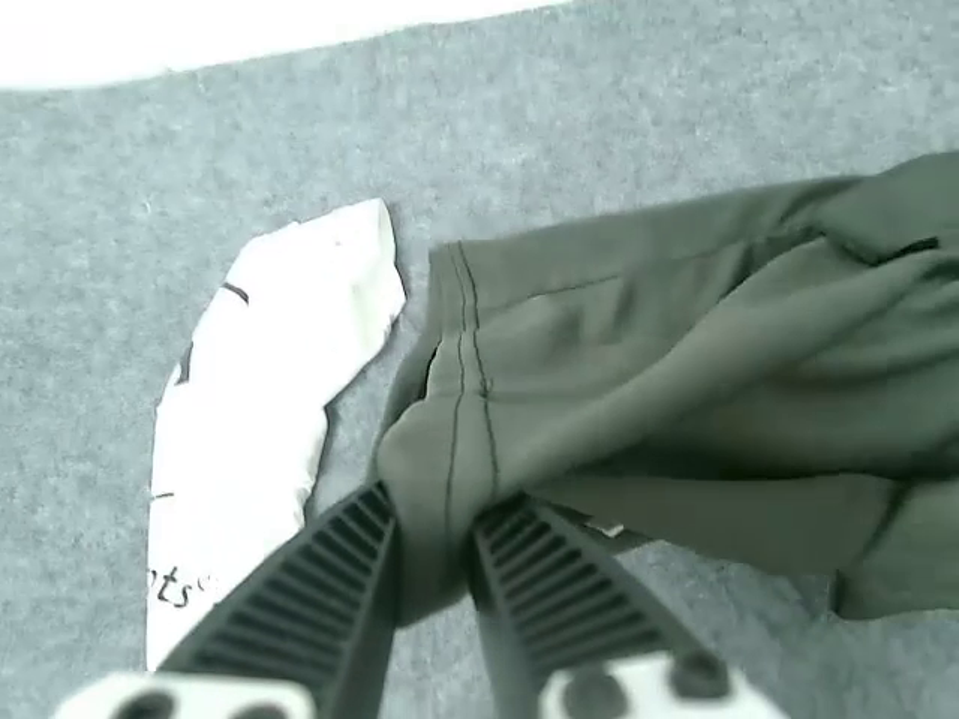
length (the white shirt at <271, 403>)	238 mm
